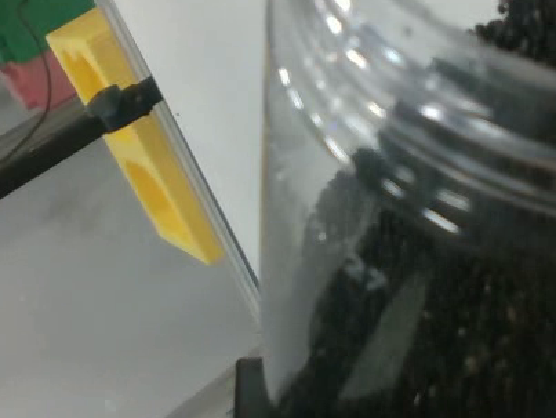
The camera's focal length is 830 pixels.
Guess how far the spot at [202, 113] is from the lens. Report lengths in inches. approx. 25.4 inches
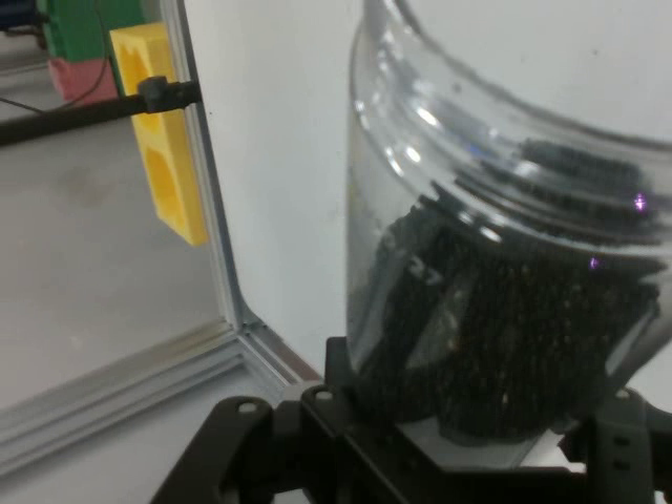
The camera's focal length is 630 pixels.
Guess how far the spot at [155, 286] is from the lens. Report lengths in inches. approx. 44.6 inches
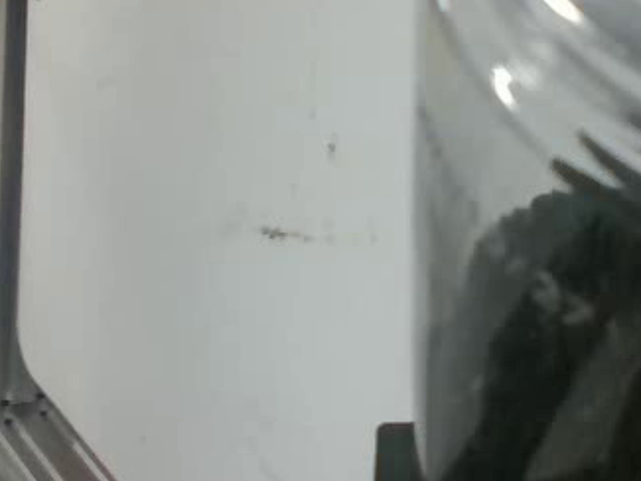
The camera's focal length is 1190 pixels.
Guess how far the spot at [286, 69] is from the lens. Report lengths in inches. approx. 19.3 inches
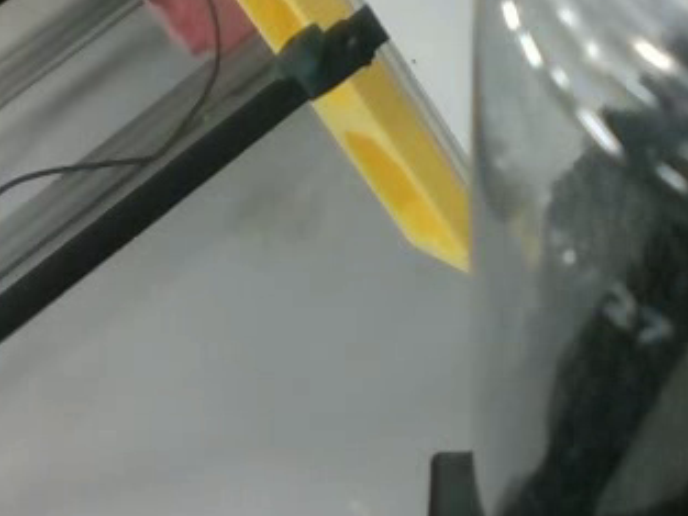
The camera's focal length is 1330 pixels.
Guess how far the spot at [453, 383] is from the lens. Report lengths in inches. approx. 46.8 inches
